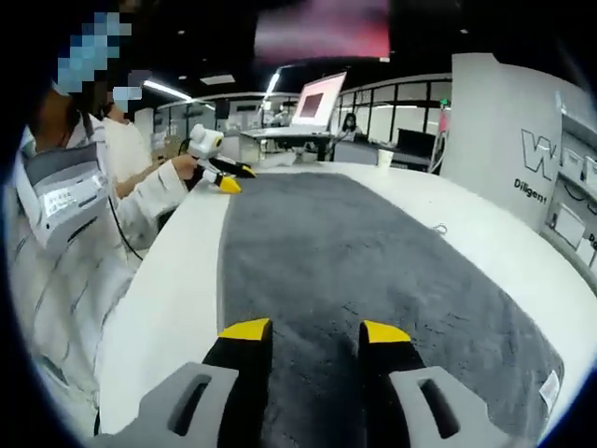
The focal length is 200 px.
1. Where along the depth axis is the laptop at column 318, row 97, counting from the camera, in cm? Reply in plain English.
The laptop at column 318, row 97 sits 65.5 cm from the camera.
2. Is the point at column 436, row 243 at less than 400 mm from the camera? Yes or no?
Yes
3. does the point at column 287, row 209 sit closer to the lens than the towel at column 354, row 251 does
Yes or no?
No
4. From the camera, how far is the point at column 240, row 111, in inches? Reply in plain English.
The range from the camera to the point at column 240, row 111 is 213.7 in.
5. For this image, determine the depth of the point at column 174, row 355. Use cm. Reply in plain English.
The depth of the point at column 174, row 355 is 10.4 cm.
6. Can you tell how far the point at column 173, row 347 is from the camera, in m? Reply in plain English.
The point at column 173, row 347 sits 0.110 m from the camera.
